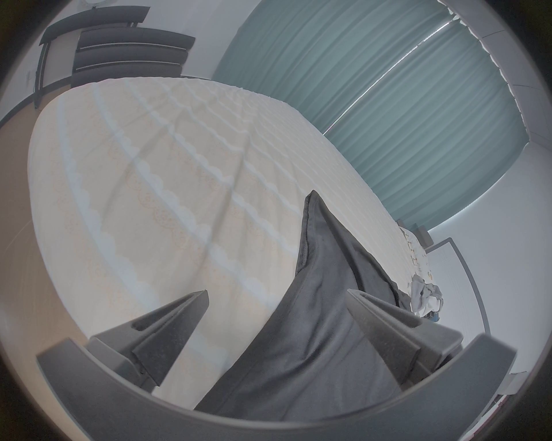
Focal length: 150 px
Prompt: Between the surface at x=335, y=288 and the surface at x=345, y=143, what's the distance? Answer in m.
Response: ~1.554 metres.

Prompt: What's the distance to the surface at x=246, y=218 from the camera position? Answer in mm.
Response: ~188 millimetres.

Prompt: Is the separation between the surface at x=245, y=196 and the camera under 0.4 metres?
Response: Yep.

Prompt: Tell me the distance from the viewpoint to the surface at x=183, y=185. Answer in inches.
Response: ~6.1 inches.

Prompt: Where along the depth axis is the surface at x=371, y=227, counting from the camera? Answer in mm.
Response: ~529 millimetres.

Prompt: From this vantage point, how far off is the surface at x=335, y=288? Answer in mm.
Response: ~214 millimetres.

